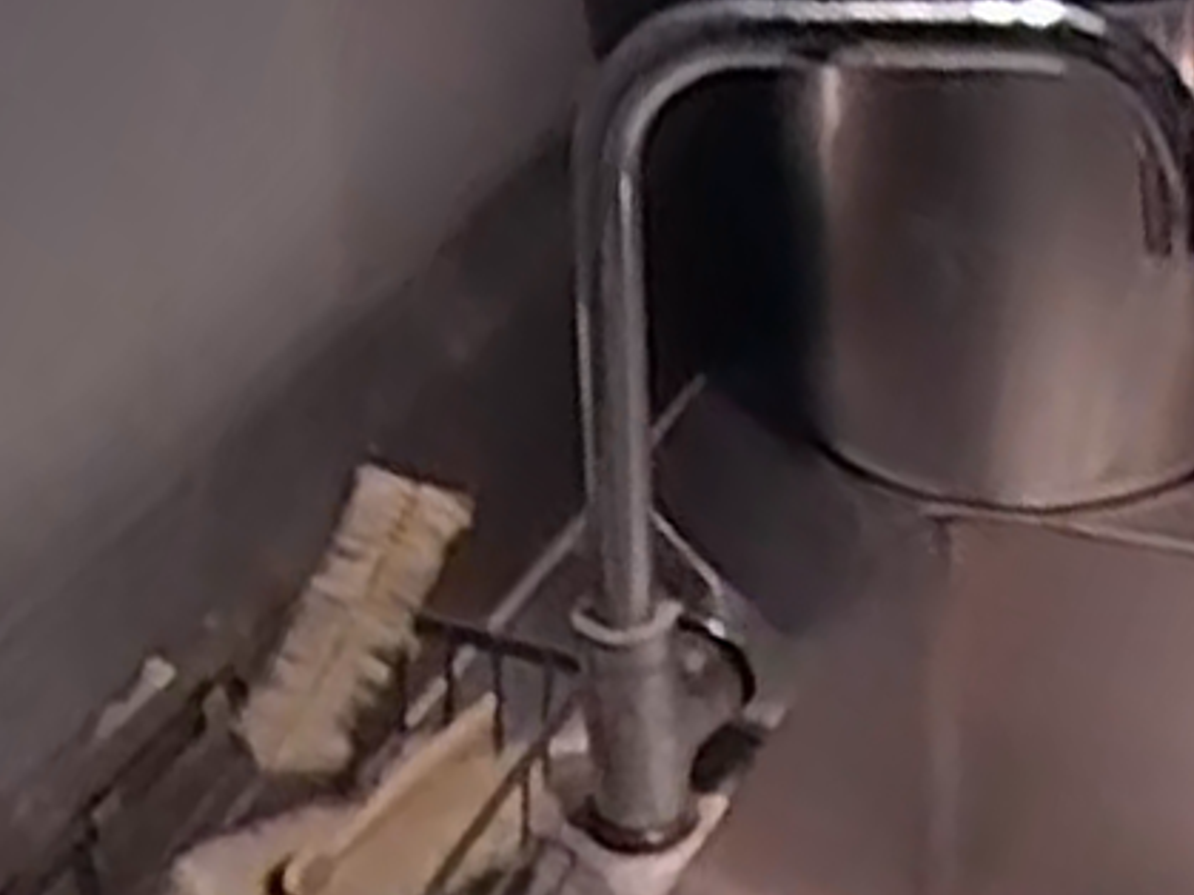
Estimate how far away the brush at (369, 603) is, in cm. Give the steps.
Opposite edges: (422, 480), (276, 779)
Actual size across the view ≈ 12.0 cm
Size in the image = √((422 - 276)² + (779 - 480)²) = 333 px
Focal length ≈ 2210 px
Distance = focal length · actual size / size in the image = 2210 · 12.0 / 333 = 79.6 cm
